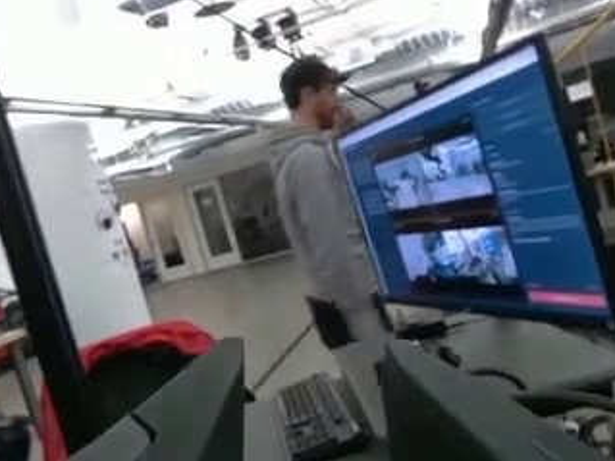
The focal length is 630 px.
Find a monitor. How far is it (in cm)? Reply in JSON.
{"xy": [475, 197], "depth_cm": 108.0}
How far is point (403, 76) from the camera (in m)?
5.60
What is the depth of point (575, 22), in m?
5.18
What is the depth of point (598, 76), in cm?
534.4
